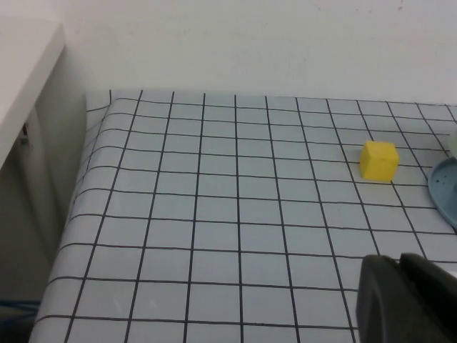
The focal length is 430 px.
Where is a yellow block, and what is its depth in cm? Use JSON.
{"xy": [380, 158], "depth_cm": 55.0}
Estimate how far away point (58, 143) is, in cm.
77.8
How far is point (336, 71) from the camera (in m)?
0.702
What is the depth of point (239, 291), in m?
0.424
